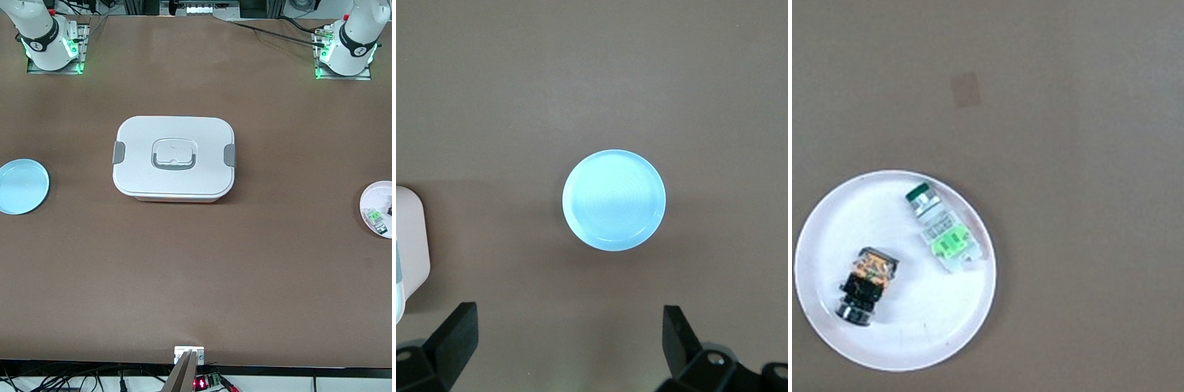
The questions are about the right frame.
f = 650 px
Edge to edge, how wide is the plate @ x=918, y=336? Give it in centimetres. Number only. 18.6
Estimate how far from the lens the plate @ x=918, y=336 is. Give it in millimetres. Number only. 610
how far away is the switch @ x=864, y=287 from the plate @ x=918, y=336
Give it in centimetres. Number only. 7.1
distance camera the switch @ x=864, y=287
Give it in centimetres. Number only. 57.8
